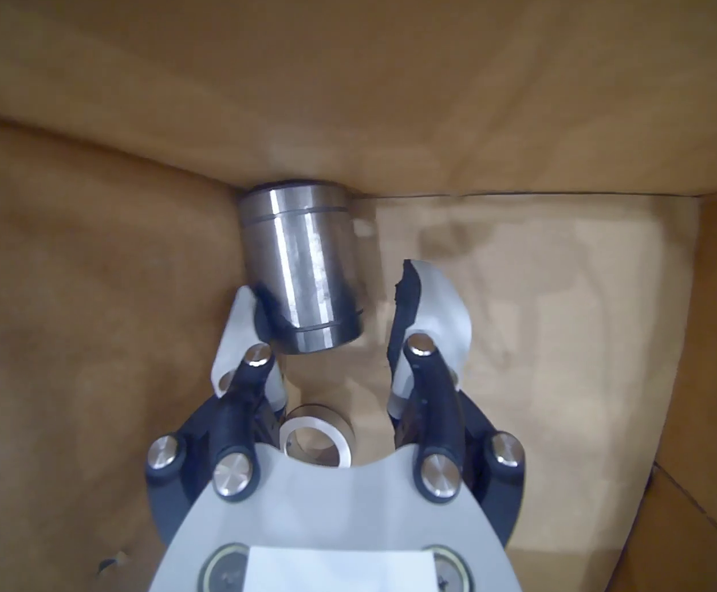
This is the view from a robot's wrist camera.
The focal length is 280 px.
**Question:** how far apart the shiny metal cylinder at (298,270) and the surface at (99,163)
I need it in centimeters.
**Answer:** 6.5 centimeters

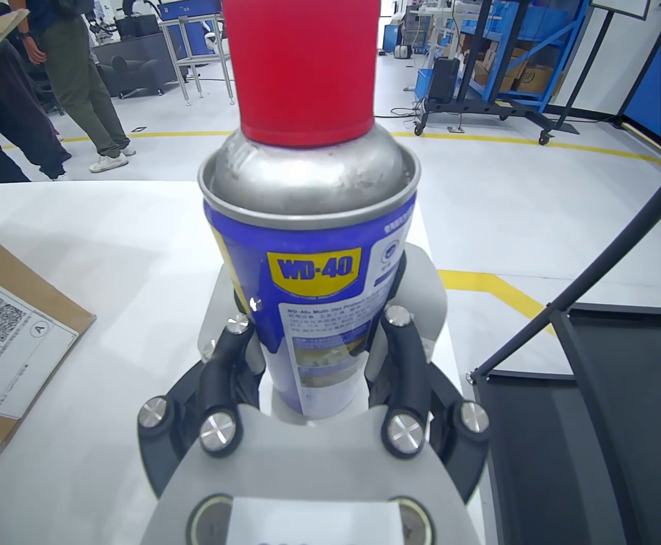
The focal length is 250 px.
**Question:** how far apart the surface at (190,82) and the can at (310,257)
I need it in centimeters.
**Answer:** 483.8 centimeters

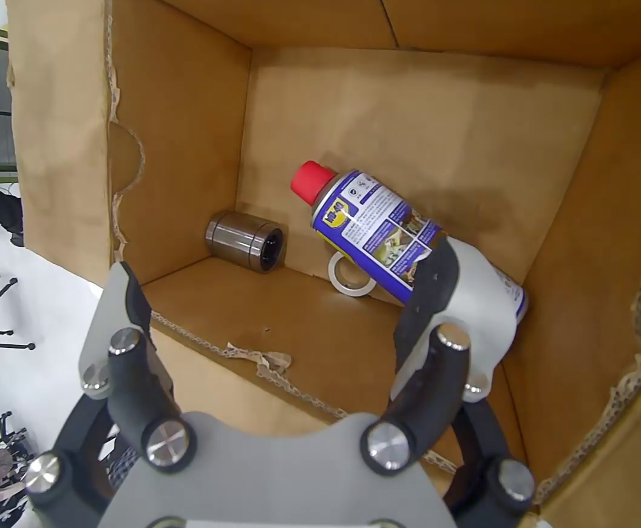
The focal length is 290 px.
**Question:** how far apart the spray can at (374,227) and the box at (179,137)
I need it in centimeters.
**Answer:** 17.8 centimeters

